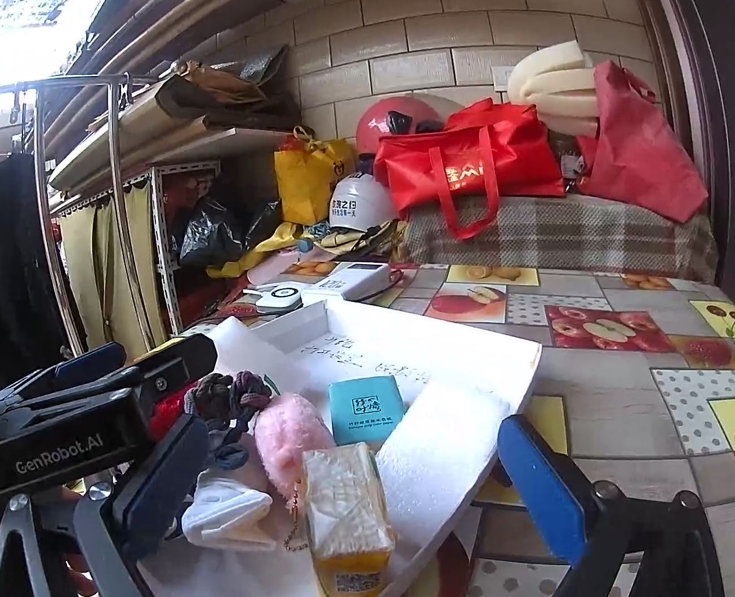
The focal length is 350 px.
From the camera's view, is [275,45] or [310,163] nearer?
[310,163]

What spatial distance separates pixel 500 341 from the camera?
10.49 inches

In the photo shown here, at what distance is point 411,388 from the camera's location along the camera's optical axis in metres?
0.285

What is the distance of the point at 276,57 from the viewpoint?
0.986m

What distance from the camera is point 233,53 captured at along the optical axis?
3.640 ft

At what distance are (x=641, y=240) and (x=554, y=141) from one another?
1.118 feet

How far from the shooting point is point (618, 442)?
0.611 feet

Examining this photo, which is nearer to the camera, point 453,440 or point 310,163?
point 453,440

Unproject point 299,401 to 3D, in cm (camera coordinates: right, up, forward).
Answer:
(-3.8, -5.7, 18.6)

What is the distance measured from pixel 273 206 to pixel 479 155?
60.4 centimetres

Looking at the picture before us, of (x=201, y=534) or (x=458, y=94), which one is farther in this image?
(x=458, y=94)

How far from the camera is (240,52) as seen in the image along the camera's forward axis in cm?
109.8

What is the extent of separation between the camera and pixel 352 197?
891mm

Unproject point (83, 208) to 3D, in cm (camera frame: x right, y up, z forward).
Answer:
(-122.5, 41.2, 109.6)

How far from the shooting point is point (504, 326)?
38.1 cm

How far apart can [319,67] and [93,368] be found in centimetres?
121.8

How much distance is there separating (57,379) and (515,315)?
0.454m

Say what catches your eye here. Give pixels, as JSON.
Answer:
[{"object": "white tray", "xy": [520, 379]}]
